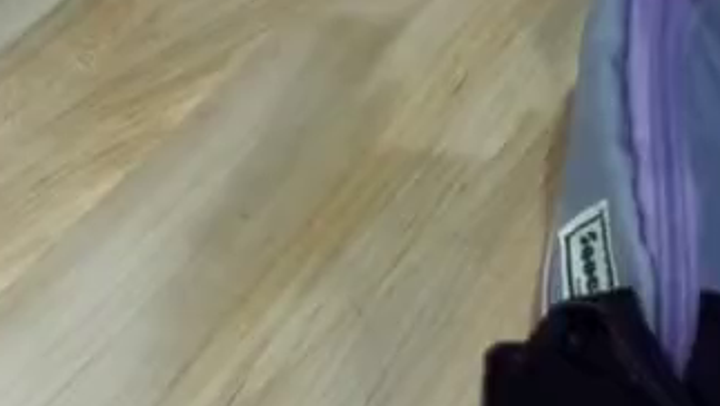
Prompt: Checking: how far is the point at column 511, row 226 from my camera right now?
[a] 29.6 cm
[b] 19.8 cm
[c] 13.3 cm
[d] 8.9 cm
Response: [a] 29.6 cm

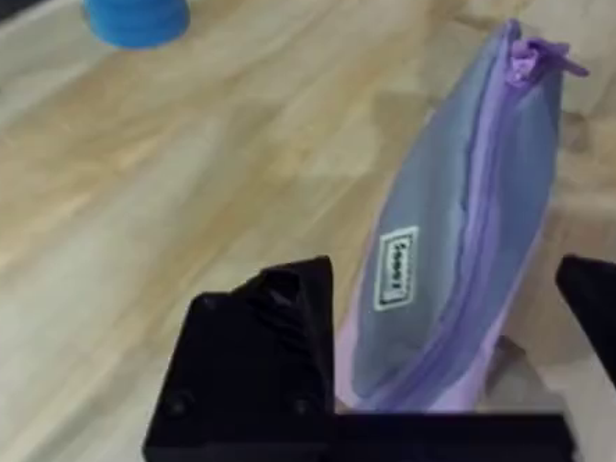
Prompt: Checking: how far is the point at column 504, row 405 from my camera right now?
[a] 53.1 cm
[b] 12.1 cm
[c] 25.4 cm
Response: [c] 25.4 cm

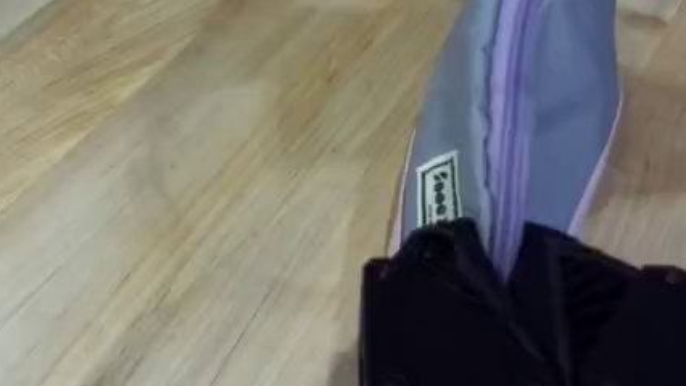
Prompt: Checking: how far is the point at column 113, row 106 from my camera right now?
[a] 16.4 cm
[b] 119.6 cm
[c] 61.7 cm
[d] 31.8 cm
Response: [d] 31.8 cm

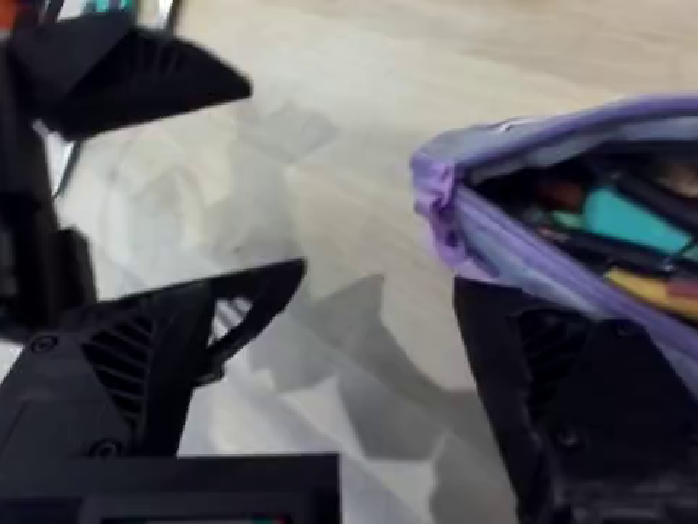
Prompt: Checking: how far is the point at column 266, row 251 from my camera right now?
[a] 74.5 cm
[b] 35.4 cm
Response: [b] 35.4 cm

